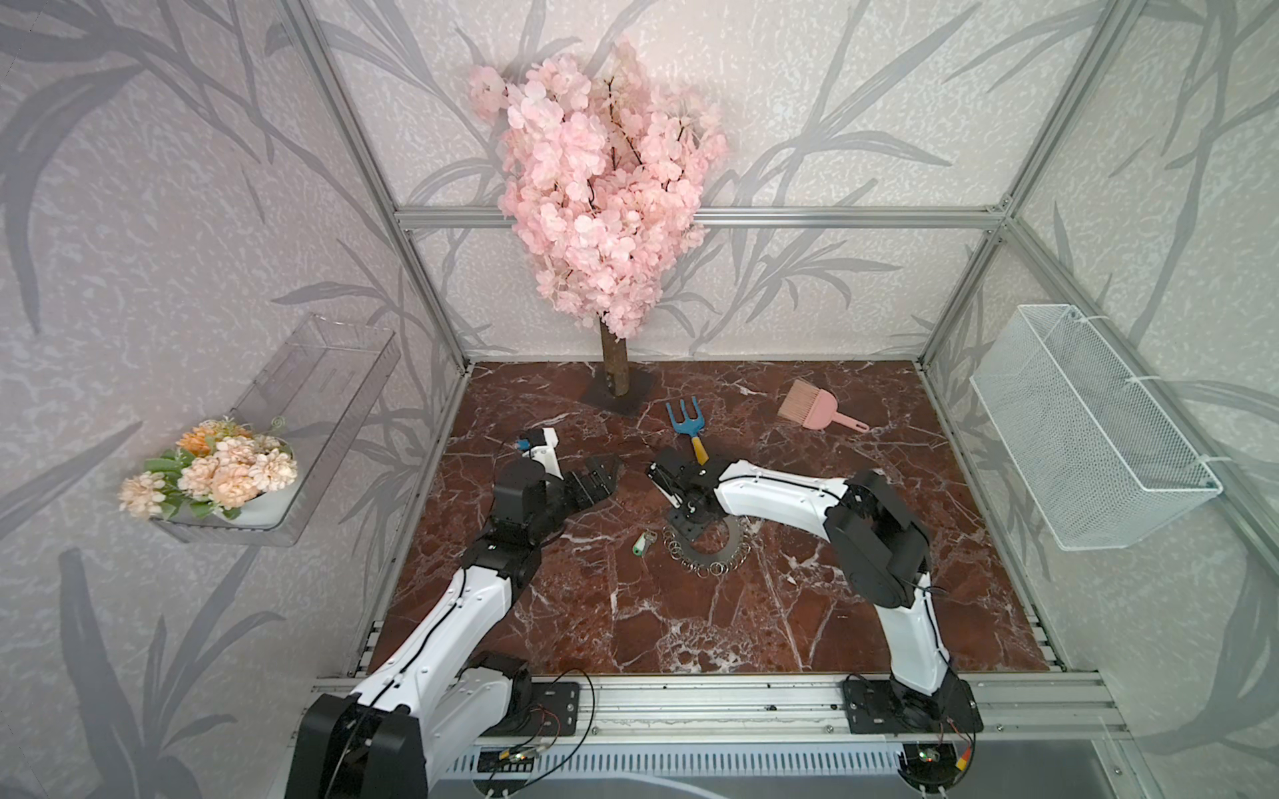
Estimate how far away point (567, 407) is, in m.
1.138
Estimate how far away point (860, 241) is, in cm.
103.1
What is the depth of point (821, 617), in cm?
84.2
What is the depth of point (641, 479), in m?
1.014
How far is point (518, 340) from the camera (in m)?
1.235
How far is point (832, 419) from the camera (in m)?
1.110
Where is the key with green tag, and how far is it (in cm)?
(647, 537), 93.0 cm
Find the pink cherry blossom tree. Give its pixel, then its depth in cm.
(603, 204), 76.1 cm
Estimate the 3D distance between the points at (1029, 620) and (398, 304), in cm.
132.2
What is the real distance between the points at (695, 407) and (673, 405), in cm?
5.0
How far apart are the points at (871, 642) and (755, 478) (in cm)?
41.9
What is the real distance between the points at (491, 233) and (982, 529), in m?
1.138
